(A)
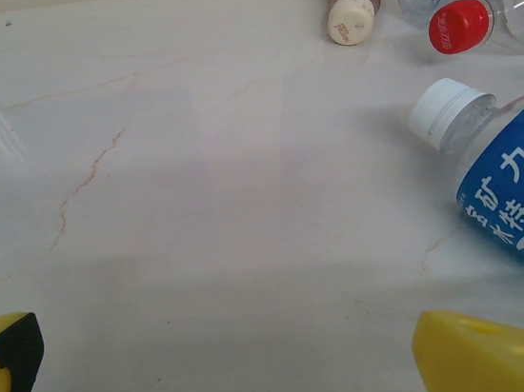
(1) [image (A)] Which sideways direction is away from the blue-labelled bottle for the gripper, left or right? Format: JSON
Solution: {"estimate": "left"}
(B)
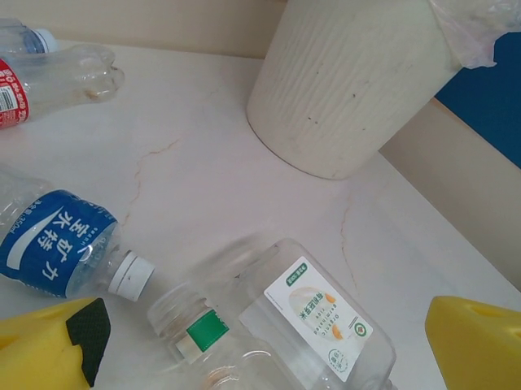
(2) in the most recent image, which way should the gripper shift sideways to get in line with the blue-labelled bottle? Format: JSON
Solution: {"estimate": "left"}
